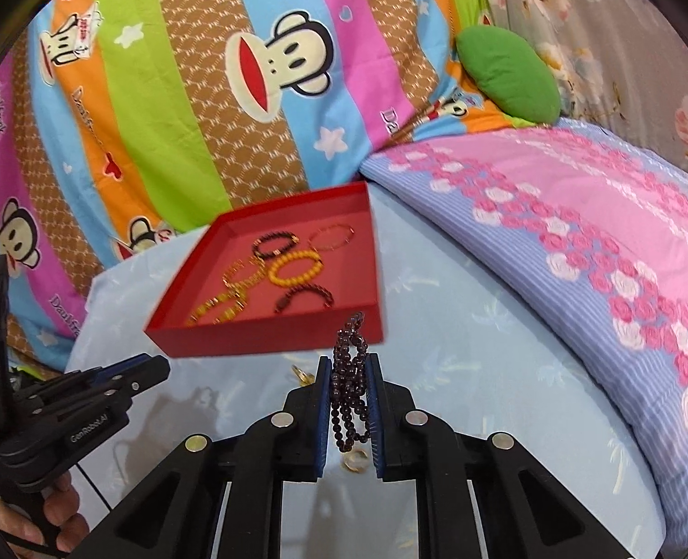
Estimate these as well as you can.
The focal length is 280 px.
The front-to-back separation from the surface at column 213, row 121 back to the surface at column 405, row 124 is 11.4 cm.
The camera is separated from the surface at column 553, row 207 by 27.3 cm.
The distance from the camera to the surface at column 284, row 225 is 42.4 cm.
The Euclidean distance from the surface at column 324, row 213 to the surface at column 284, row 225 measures 6.6 cm.
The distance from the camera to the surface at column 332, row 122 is 43.8 cm.
